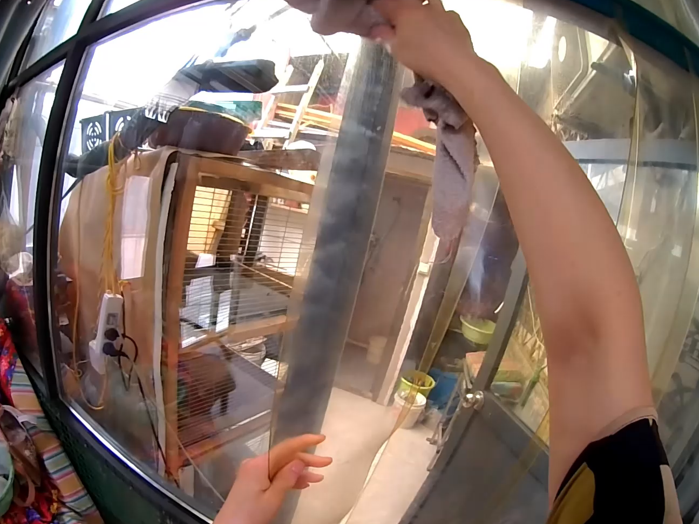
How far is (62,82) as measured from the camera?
0.58 metres

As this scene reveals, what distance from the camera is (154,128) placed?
3.934 feet

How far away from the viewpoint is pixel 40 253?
0.65 m

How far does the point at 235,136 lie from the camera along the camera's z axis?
80.9 centimetres

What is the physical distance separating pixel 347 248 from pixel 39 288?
37.68 inches

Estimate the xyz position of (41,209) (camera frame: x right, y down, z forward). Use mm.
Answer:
(-862, -176, 629)

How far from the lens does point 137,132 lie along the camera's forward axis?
42.92 inches

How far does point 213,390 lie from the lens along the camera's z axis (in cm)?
137.1

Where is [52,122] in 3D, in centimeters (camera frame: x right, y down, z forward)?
(-81.9, -42.9, 59.6)

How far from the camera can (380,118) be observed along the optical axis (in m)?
0.31

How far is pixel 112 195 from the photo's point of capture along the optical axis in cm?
64.9

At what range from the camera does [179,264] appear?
0.73m

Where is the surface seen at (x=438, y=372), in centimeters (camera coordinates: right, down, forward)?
(84.7, 101.0, 290.6)
